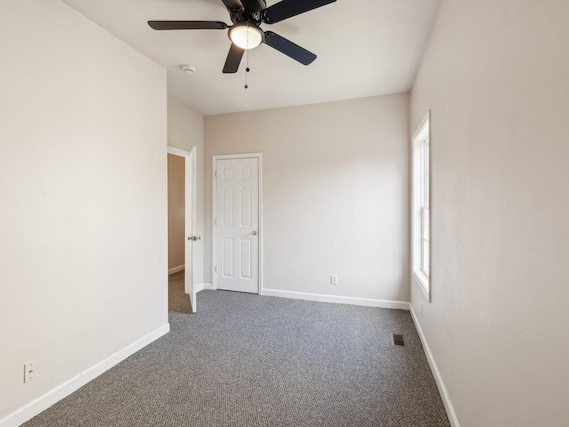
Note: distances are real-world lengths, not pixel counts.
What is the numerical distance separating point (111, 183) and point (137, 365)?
4.96ft

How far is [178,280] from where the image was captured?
4859mm

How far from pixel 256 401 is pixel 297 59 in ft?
8.12

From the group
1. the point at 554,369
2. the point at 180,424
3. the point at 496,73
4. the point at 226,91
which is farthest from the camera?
the point at 226,91

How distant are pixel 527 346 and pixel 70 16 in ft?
10.1

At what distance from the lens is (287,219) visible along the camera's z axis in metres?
3.90

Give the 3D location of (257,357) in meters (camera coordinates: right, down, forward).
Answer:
(-0.24, 1.26, 2.41)

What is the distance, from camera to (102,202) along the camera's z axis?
2184 millimetres

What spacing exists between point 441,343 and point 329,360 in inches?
35.8

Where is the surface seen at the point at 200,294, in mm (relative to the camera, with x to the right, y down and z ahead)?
(-1238, 1194, 4073)

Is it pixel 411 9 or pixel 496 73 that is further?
pixel 411 9

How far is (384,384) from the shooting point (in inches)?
80.0

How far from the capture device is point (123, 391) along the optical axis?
1.97 metres

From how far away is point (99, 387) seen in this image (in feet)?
6.61

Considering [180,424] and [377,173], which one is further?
[377,173]

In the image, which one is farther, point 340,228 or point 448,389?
point 340,228

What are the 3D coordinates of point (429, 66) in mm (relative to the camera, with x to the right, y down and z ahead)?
(1198, -1214, 2279)

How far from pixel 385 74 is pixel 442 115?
129 centimetres

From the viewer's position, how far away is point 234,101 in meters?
3.67

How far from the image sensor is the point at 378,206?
353cm

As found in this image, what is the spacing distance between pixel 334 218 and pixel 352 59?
1.87 meters

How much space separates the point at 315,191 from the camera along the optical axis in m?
3.76

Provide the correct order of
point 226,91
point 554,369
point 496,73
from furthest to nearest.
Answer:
point 226,91, point 496,73, point 554,369
